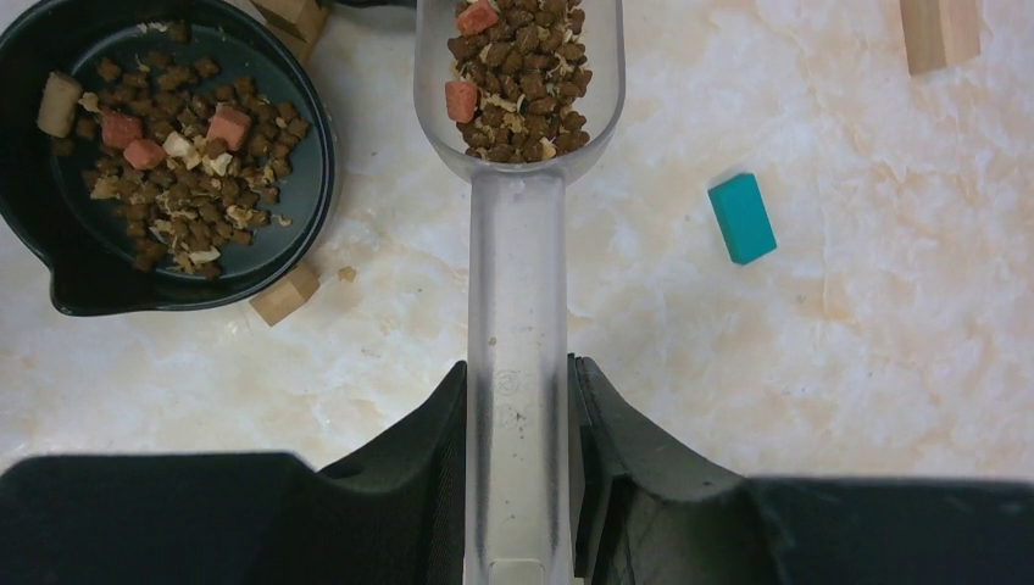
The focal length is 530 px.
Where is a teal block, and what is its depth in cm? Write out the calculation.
Position in the image: (738, 204)
Endpoints: (729, 179), (756, 259)
Apparent size = √((756 − 729)² + (259 − 179)²) = 84 px
Real size ≈ 5.2 cm
Distance from the camera = focal length × real size / apparent size = 530 × 5.2 / 84 = 32.8 cm
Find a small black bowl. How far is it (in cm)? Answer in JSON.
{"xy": [66, 33], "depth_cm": 20.6}
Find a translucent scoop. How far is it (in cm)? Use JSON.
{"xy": [518, 499], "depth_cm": 11.7}
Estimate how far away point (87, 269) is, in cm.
21.6
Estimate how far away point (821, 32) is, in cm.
31.3
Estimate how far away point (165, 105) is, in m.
0.221
